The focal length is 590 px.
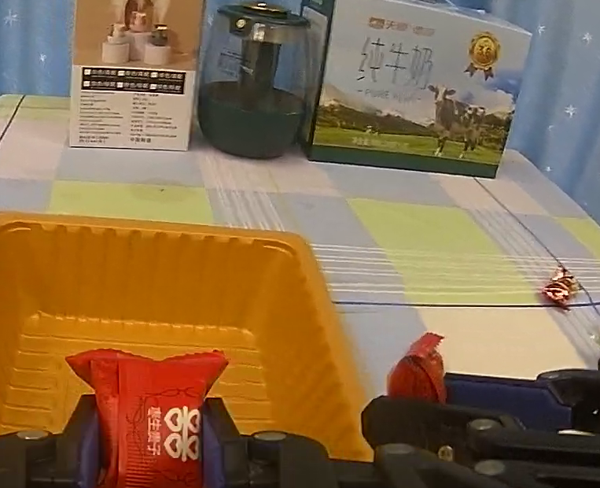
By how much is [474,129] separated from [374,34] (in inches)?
7.42

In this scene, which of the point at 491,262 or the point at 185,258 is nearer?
the point at 185,258

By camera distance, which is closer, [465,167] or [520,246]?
[520,246]

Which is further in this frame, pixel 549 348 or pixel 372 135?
pixel 372 135

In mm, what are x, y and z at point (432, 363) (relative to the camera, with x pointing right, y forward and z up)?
(44, 185, -37)

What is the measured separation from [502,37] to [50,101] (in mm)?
586

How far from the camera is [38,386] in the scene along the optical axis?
12.43 inches

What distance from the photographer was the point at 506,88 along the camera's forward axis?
2.321ft

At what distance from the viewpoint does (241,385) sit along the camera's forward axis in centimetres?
35.9

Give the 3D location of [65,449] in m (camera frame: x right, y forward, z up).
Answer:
(-0.042, 0.097, -0.038)

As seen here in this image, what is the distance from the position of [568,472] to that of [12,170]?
1.809ft

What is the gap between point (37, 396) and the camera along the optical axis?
0.308 m

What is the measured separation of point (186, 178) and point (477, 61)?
38.5cm

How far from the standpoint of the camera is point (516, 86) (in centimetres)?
71.0

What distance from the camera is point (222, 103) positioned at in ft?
2.066

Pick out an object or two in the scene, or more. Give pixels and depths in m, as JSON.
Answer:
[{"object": "red candy", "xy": [559, 288], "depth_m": 0.532}, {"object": "orange tray", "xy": [138, 255], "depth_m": 0.369}, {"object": "dark green jar", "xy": [253, 92], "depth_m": 0.629}, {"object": "red snack packet", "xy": [149, 445], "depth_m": 0.127}, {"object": "white box", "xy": [134, 71], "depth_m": 0.577}, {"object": "milk carton box", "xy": [414, 92], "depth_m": 0.677}]

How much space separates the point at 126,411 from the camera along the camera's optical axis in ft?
0.434

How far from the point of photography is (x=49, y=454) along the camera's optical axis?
9.3cm
